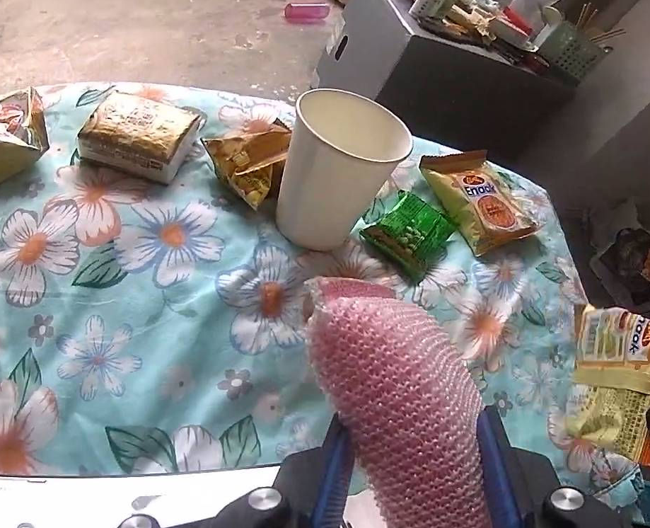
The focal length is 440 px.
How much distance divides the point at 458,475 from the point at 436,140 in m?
1.077

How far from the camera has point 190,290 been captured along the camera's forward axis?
239mm

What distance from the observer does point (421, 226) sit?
31.4cm

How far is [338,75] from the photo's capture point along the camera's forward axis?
1.064 metres

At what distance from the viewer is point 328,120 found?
0.264 m

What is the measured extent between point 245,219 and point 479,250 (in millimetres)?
185

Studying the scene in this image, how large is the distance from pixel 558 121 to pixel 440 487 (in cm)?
137.9

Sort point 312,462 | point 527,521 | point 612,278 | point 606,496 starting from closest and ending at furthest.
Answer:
point 527,521
point 312,462
point 606,496
point 612,278

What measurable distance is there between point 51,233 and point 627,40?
1.383 meters

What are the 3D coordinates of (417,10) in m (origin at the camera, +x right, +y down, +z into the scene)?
(0.168, -0.552, 0.814)

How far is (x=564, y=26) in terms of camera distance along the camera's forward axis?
86.8 centimetres

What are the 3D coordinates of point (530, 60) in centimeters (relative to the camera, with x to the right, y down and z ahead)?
(47.9, -52.6, 91.4)

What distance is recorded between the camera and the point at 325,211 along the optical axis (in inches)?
10.16

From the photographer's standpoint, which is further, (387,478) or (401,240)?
(401,240)

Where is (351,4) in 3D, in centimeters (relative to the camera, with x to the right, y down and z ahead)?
(3.4, -67.3, 98.7)

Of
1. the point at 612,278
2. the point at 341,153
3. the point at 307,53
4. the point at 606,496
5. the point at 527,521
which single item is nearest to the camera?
the point at 527,521

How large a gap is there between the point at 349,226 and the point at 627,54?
1207mm

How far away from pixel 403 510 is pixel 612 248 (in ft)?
4.386

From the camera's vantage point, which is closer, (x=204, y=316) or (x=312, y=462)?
(x=312, y=462)

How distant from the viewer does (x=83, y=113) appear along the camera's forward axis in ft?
0.938

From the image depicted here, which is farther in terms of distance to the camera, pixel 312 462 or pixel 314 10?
pixel 314 10

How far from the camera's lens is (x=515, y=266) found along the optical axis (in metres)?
0.342

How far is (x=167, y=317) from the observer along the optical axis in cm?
22.6
